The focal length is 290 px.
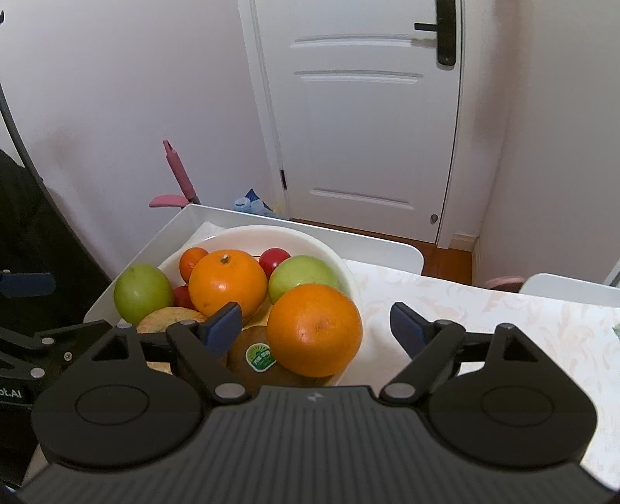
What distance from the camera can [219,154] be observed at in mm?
1013

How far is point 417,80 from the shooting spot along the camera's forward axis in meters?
0.847

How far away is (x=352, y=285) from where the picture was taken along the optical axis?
8.79 inches

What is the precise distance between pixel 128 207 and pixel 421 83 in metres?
1.020

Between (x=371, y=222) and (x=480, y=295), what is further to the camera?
(x=371, y=222)

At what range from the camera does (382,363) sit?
204 mm

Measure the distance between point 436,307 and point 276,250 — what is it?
0.500 feet

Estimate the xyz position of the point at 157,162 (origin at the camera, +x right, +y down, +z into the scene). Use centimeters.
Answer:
(-47.2, -23.5, 75.7)

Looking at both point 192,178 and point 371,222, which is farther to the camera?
point 371,222

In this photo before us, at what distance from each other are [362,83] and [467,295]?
0.936 m

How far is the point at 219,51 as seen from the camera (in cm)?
84.6

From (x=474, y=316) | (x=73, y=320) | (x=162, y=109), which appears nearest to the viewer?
(x=474, y=316)

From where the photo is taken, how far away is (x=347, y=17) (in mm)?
775

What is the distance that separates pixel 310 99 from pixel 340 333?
1087 millimetres

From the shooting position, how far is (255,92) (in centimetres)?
109.5

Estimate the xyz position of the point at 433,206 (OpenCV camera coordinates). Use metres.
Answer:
(0.519, -0.149, 1.170)

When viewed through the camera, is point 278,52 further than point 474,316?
Yes

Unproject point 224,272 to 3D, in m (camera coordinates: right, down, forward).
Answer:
(-0.063, 0.023, 0.196)

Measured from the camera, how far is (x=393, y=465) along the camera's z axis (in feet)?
0.117

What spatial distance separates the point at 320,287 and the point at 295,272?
4.3 centimetres

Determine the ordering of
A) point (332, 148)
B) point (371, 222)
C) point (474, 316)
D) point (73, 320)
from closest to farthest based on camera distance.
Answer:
1. point (474, 316)
2. point (73, 320)
3. point (332, 148)
4. point (371, 222)

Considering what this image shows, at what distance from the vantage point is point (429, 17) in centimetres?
67.1

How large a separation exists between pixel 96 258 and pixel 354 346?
0.760 metres
